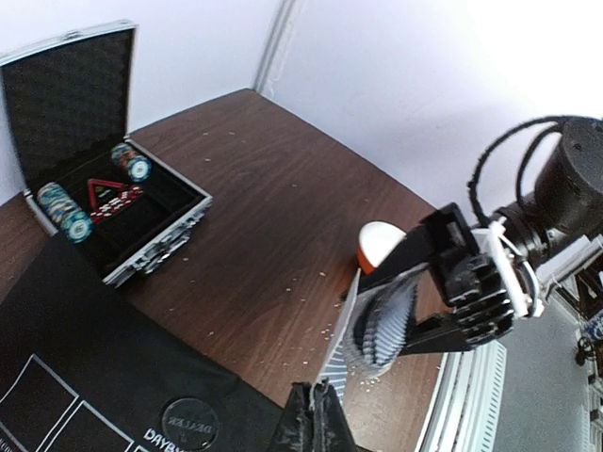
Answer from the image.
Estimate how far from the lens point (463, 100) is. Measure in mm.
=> 626 millimeters
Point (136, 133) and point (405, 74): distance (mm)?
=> 606 millimeters
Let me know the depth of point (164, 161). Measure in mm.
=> 514 millimeters
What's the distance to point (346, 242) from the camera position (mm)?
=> 553 millimeters
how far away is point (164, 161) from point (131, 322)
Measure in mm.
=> 320 millimeters
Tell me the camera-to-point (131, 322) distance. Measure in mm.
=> 297 millimeters
